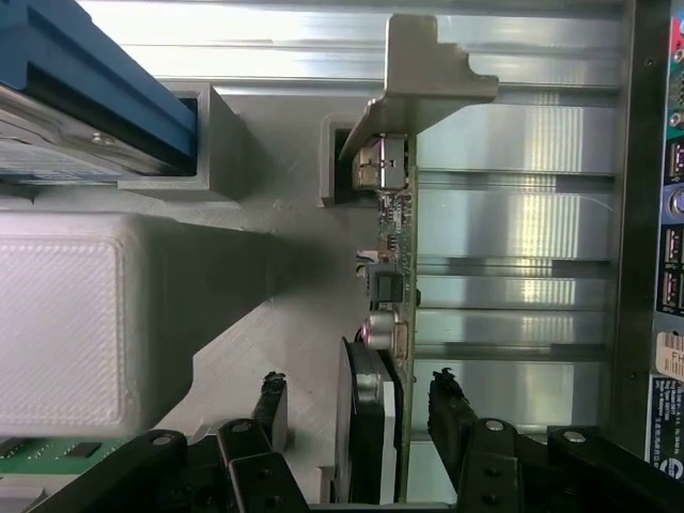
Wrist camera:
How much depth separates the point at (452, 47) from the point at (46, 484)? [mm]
127 millimetres
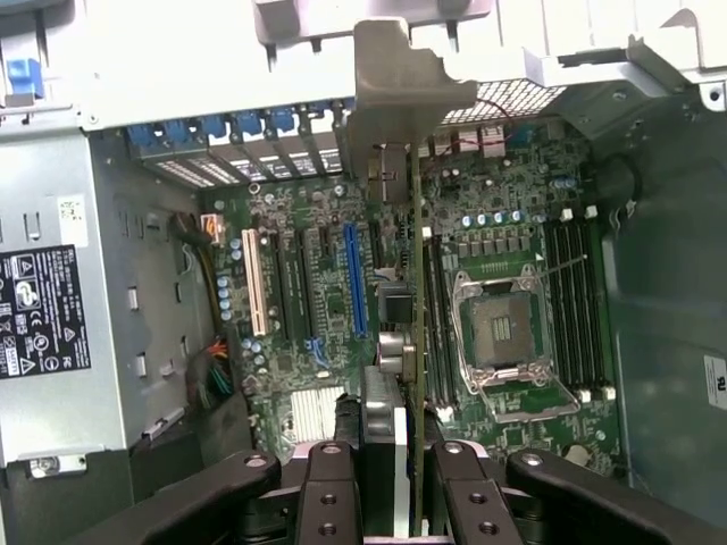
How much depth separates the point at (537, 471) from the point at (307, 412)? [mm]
272 millimetres
